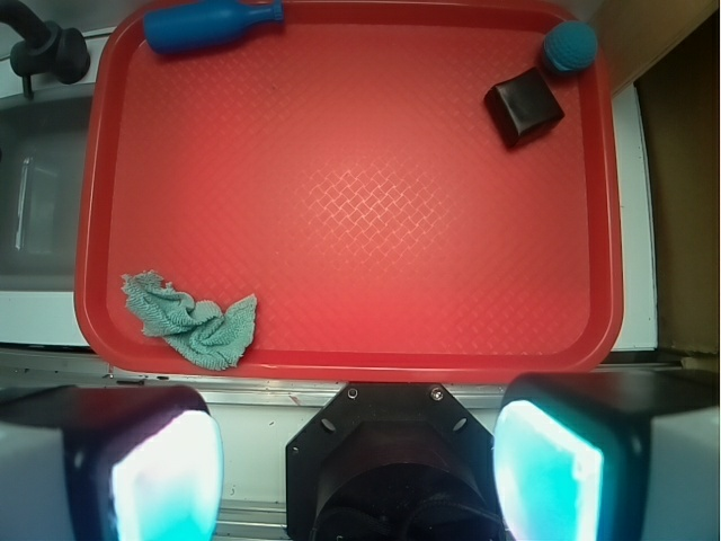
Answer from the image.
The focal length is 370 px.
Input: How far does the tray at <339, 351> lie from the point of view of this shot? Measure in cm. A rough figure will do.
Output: Approximately 28 cm.
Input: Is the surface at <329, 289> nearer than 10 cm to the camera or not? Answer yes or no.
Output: No.
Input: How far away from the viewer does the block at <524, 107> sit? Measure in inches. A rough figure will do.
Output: Approximately 11 in.
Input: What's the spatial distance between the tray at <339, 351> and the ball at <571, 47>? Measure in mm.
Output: Approximately 301 mm.
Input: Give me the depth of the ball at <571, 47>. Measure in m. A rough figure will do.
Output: Approximately 0.27 m.
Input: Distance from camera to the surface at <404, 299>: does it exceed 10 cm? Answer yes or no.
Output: Yes.
